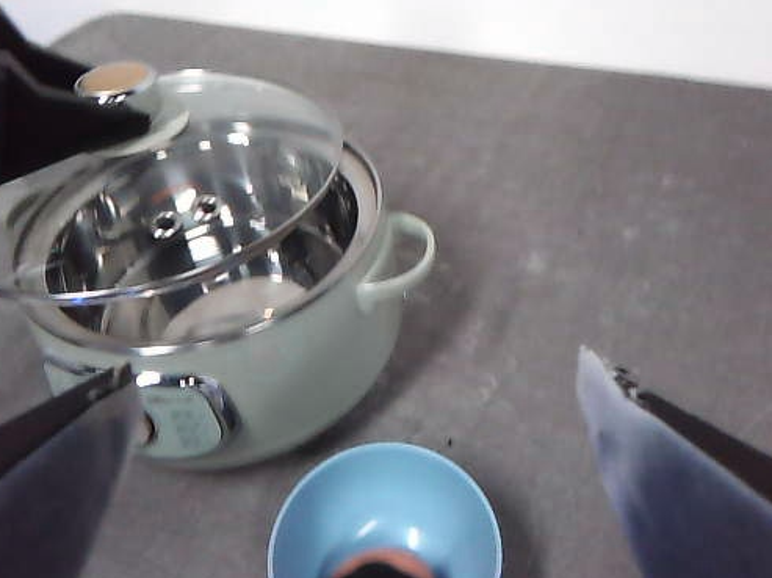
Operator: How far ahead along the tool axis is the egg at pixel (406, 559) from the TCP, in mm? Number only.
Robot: 190
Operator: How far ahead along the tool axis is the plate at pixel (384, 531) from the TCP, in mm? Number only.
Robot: 208
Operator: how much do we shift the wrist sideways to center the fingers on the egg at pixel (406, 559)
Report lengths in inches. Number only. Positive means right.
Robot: 0.9
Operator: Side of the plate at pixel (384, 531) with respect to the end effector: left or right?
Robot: right
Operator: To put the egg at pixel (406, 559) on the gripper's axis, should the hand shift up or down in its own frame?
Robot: down
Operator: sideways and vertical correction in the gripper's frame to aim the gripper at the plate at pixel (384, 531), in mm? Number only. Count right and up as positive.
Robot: (12, -232)
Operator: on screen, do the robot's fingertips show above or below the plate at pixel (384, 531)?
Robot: above
